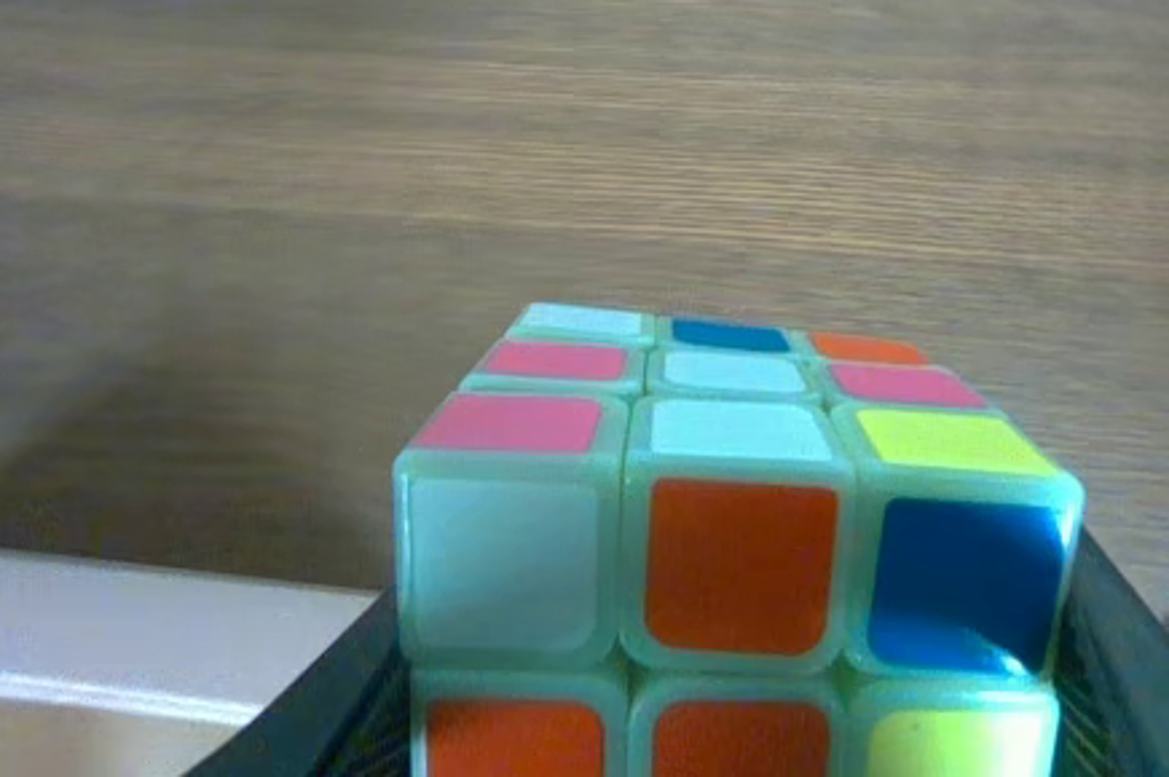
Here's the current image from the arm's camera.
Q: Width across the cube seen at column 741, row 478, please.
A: around 0.019 m
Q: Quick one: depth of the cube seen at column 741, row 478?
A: around 0.074 m
